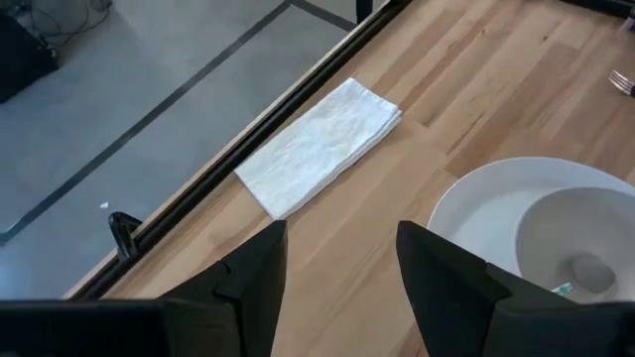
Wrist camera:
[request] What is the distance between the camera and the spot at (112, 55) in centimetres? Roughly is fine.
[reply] 215 centimetres
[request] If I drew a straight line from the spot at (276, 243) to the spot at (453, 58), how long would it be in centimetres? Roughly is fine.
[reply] 53 centimetres
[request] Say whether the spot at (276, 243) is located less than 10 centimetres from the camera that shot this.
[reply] yes
